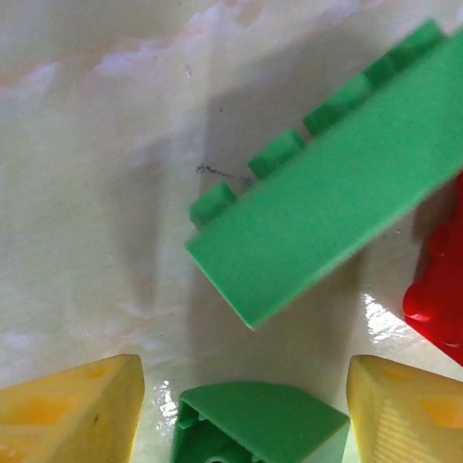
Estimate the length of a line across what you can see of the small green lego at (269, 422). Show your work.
Real size ≈ 4.3 cm
Endpoints: (177, 422), (348, 422)
Apparent size = 348 - 177 = 171 px
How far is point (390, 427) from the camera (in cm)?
7.1
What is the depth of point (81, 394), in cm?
6.9
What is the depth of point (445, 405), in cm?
7.1
